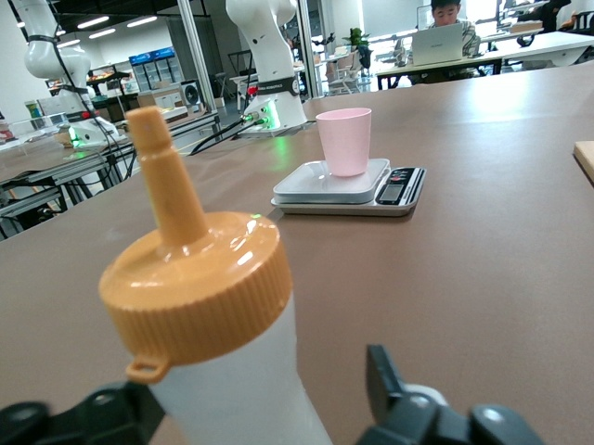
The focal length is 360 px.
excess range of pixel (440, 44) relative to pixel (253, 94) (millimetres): 1328
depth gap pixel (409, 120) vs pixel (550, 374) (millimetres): 721
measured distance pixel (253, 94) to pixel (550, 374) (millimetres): 1059
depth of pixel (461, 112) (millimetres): 937
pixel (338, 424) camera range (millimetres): 218
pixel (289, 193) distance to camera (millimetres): 494
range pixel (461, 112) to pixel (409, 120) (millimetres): 137
